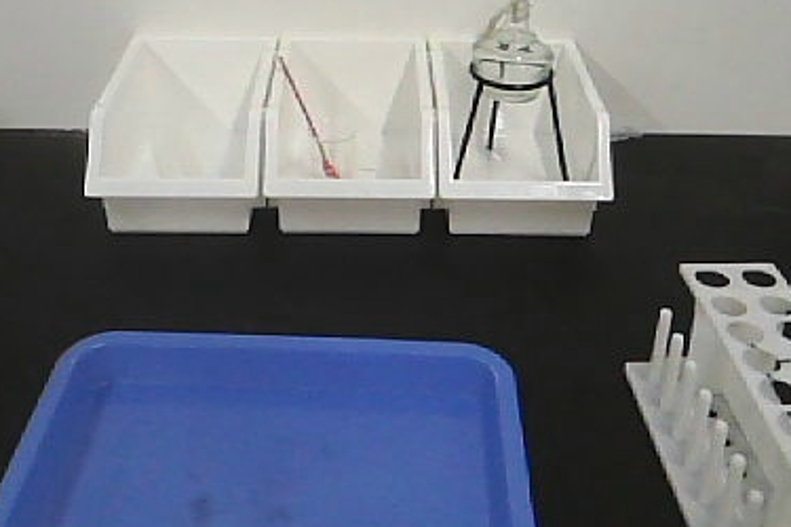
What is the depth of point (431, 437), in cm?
73.0
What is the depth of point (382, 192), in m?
0.927
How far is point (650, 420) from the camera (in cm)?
75.1
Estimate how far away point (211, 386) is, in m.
0.773
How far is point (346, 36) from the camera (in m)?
1.101
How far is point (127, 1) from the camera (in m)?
1.091
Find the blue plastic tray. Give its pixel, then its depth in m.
(148, 445), 0.726 m
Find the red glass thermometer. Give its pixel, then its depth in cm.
(325, 161), 104.1 cm
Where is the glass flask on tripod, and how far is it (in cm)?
(513, 62), 100.5 cm
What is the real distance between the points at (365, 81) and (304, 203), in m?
0.217
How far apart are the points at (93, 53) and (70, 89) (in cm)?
5.4
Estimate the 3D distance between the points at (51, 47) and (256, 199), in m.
0.334
